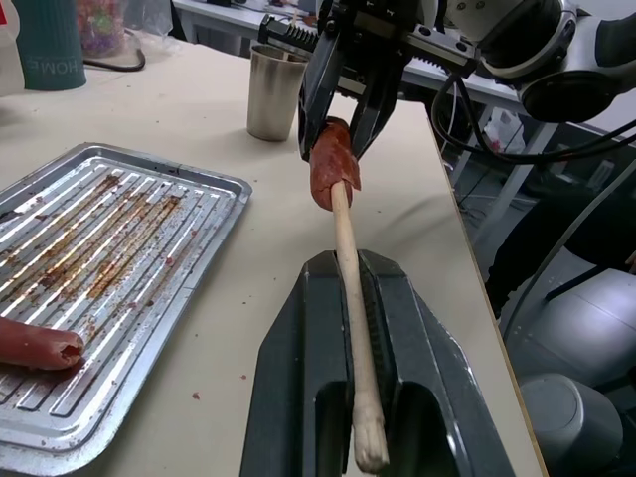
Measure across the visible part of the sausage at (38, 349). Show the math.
Actual span ≈ 1.6 cm
Edge pixels: (35, 367), (43, 327)
Span in pixels = √((43 - 35)² + (367 - 327)²) = 41 px
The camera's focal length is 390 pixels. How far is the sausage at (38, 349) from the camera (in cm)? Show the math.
Depth = focal length · actual span / span in pixels = 390 · 1.6 / 41 = 15.2 cm
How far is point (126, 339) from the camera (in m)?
0.18
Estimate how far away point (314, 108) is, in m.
0.17
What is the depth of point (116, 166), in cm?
30.5
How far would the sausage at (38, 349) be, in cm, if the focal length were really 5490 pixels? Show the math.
Depth = focal length · actual span / span in pixels = 5490 · 1.6 / 41 = 214.2 cm
